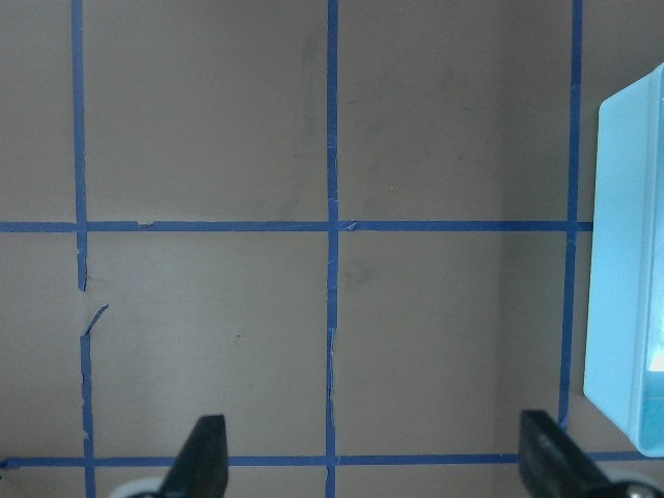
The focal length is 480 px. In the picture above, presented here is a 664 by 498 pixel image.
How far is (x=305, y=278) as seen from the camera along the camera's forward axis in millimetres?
476

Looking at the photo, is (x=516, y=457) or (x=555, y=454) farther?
(x=516, y=457)

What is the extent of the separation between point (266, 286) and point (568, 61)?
1.204 feet

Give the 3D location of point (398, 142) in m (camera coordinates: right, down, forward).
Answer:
(0.059, -0.100, 0.467)

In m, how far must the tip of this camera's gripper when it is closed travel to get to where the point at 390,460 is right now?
0.37

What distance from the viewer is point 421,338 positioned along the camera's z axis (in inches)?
18.99

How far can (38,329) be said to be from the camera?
0.47 meters

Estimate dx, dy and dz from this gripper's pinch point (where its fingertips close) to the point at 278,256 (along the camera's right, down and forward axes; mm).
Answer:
(-70, -49, 314)

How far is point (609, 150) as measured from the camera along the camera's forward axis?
446 millimetres

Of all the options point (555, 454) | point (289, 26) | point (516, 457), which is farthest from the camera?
point (516, 457)

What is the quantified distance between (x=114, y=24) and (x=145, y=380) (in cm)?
34.7

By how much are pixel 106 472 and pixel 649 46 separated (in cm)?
68.9

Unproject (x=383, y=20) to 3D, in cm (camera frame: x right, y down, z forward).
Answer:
(4.3, -21.5, 45.7)

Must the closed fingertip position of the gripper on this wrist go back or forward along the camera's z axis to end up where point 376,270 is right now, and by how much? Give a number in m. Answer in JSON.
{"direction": "forward", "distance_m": 0.317}

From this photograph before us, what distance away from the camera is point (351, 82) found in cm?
46.1

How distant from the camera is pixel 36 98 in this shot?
18.01 inches

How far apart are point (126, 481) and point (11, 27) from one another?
0.46 m

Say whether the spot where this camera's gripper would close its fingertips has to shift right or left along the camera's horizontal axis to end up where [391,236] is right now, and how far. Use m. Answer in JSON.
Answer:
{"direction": "right", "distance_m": 0.042}

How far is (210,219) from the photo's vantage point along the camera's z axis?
1.541 ft

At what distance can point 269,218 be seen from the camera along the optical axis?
18.53 inches

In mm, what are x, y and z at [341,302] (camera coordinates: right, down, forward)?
(4, 57, 478)

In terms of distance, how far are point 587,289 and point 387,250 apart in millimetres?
206

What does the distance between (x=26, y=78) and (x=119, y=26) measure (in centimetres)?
10.3

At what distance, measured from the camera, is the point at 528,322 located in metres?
0.48

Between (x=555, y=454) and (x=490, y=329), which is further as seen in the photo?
(x=490, y=329)

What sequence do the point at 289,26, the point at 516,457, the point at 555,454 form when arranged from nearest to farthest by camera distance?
the point at 555,454 < the point at 289,26 < the point at 516,457
